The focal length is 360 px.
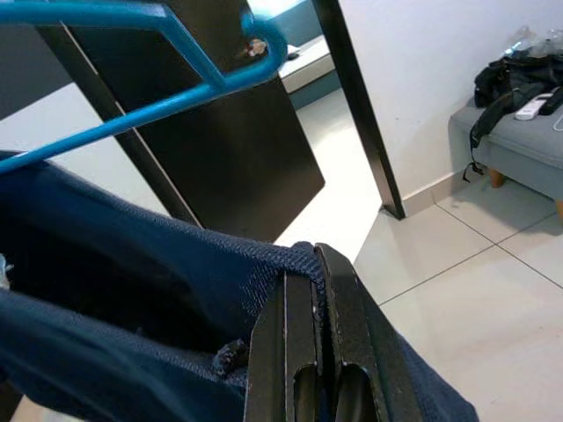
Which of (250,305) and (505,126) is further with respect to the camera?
(505,126)

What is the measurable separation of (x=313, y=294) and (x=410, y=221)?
1.344m

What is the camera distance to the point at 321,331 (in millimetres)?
73

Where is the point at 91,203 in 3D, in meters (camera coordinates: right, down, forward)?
(-0.072, 0.002, 0.135)

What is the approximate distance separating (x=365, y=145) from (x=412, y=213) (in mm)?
316

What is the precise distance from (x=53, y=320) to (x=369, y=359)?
0.112 m

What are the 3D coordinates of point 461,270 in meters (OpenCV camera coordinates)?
(0.542, 0.213, 1.062)

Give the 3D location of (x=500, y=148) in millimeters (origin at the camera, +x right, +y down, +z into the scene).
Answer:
(646, -151, 1047)

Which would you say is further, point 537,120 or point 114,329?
point 537,120

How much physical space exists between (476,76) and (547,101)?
22.9cm

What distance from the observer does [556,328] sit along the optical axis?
84.2 centimetres

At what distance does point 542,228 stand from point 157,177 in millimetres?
1214

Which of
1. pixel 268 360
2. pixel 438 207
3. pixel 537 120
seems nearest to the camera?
pixel 268 360

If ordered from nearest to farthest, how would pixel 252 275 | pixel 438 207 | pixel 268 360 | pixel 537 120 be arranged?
pixel 268 360 → pixel 252 275 → pixel 537 120 → pixel 438 207

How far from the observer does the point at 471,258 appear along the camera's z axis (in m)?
1.080

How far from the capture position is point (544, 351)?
823 mm

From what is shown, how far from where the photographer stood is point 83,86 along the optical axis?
1.011m

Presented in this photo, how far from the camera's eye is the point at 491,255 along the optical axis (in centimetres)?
105.4

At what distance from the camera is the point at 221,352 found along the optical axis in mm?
96

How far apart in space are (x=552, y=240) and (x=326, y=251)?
1188mm

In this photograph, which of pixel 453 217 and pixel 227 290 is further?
pixel 453 217

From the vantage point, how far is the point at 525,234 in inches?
41.52

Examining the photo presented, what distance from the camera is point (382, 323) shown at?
7.5cm
